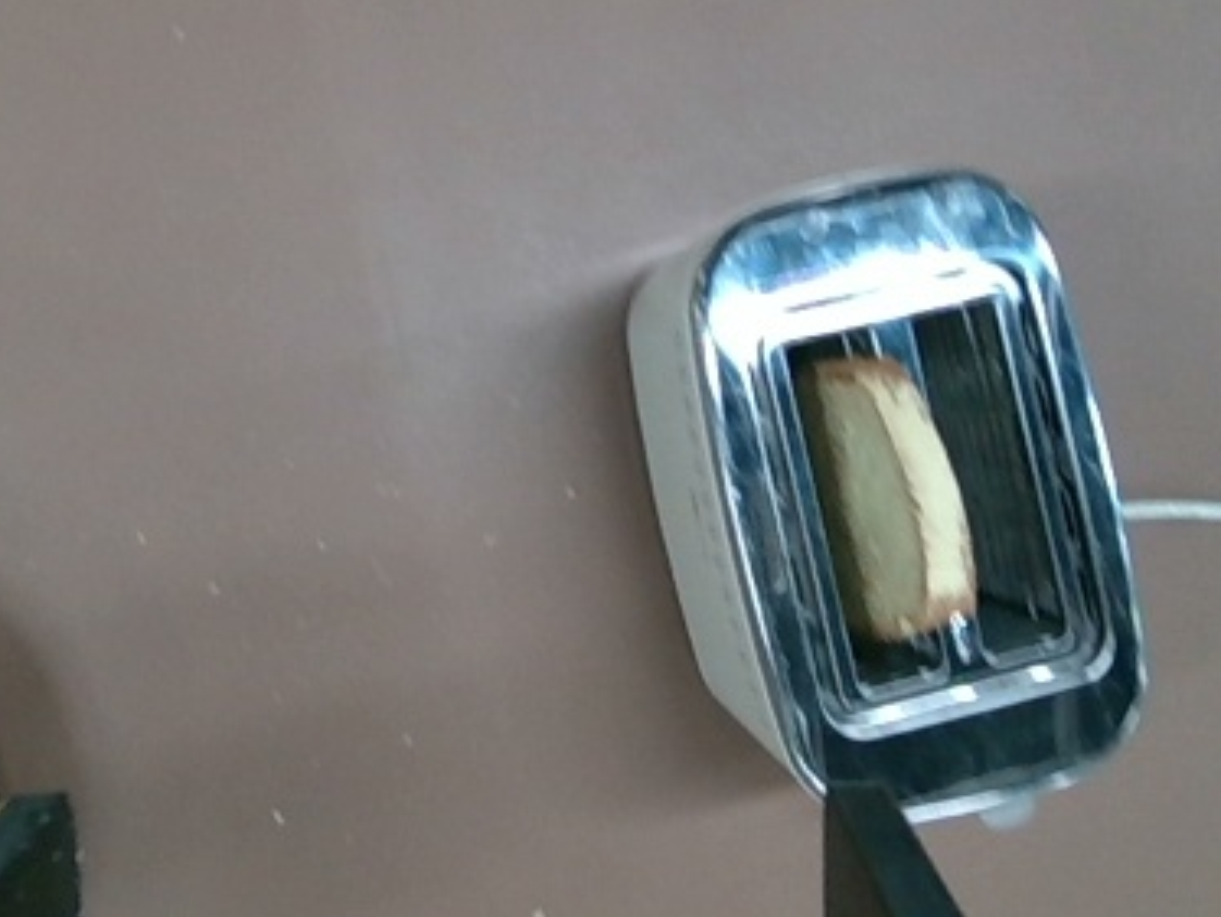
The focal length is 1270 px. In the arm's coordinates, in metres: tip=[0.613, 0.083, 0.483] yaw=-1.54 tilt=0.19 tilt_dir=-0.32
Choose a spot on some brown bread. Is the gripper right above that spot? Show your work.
Brown bread: at (896, 497)
Spot straight below the gripper: (448, 522)
Offset right in the picture ~ 0.161 m
Offset up in the picture ~ 0.021 m
Picture right, in the arm's axes = (cos(yaw), sin(yaw)) = (cos(-1.54), sin(-1.54)) = (0.031, -1.000)
Picture up, in the arm's axes = (-sin(yaw), cos(yaw)) = (1.000, 0.031)
Move = offset right * picture right + offset up * picture up = 0.161 * (0.031, -1.000) + 0.021 * (1.000, 0.031) = (0.026, -0.160) m
Goal = tip + move = (0.613, 0.083) + (0.026, -0.160) = (0.639, -0.077) m
Distance to move = sqrt(0.026**2 + (-0.160)**2) = 0.162 m
Lined up (within 0.02 m)? 0.162 >= 0.02, so no
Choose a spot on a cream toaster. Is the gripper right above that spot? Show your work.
Cream toaster: at (700, 510)
Spot straight below the gripper: (448, 522)
Offset right in the picture ~ 0.104 m
Offset up in the picture ~ 0.013 m
Picture right, in the arm's axes = (cos(yaw), sin(yaw)) = (cos(-1.54), sin(-1.54)) = (0.031, -1.000)
Picture up, in the arm's axes = (-sin(yaw), cos(yaw)) = (1.000, 0.031)
Move = offset right * picture right + offset up * picture up = 0.104 * (0.031, -1.000) + 0.013 * (1.000, 0.031) = (0.016, -0.104) m
Goal = tip + move = (0.613, 0.083) + (0.016, -0.104) = (0.629, -0.021) m
Distance to move = sqrt(0.016**2 + (-0.104)**2) = 0.105 m
Lined up (within 0.02 m)? 0.105 >= 0.02, so no
